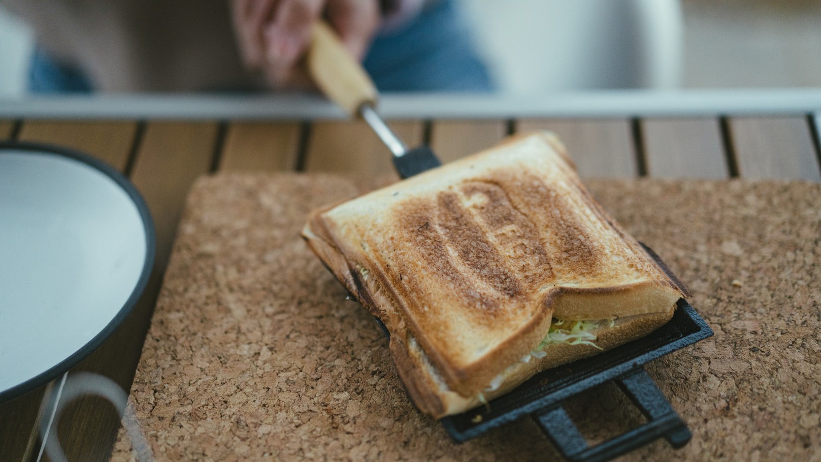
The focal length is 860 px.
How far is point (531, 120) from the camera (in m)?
0.483
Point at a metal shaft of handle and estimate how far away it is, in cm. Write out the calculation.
Location: (383, 130)
Edge pixels: (361, 106), (404, 154)
Span in the image = sqrt((404 - 361)^2 + (154 - 106)^2) = 64 px
Real span: about 3.3 cm
Depth = focal length * real span / span in the image = 860 * 3.3 / 64 = 44.3 cm
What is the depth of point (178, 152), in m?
0.484
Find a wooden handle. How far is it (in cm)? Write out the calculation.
Location: (338, 70)
Edge pixels: (314, 25), (360, 105)
Span in the image = sqrt((360 - 314)^2 + (105 - 25)^2) = 92 px
Real span: about 5.0 cm
Depth = focal length * real span / span in the image = 860 * 5.0 / 92 = 46.7 cm
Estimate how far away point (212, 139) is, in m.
0.493
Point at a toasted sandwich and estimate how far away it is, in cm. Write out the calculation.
Location: (493, 270)
Edge pixels: (316, 254), (684, 290)
Span in the image = sqrt((684 - 316)^2 + (290 - 254)^2) = 370 px
Real span: about 15.0 cm
Depth = focal length * real span / span in the image = 860 * 15.0 / 370 = 34.9 cm
